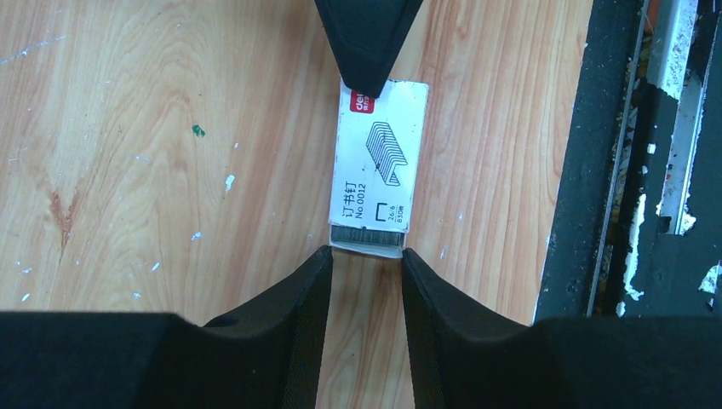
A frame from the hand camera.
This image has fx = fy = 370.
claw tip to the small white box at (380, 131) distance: 2.0 inches.
